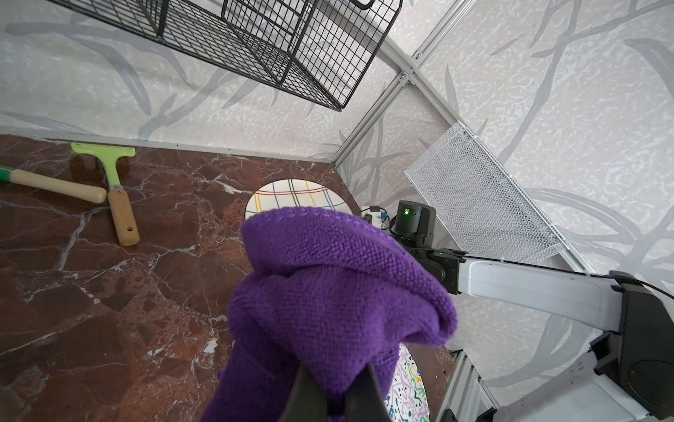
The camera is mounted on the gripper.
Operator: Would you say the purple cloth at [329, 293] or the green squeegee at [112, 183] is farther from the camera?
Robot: green squeegee
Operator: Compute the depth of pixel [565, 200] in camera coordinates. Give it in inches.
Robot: 21.8
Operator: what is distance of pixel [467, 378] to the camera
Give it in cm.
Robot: 65.6
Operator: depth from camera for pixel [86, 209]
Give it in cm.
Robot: 33.7
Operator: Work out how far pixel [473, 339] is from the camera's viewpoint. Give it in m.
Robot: 0.699
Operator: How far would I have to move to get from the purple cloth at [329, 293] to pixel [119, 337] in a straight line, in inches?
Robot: 14.1
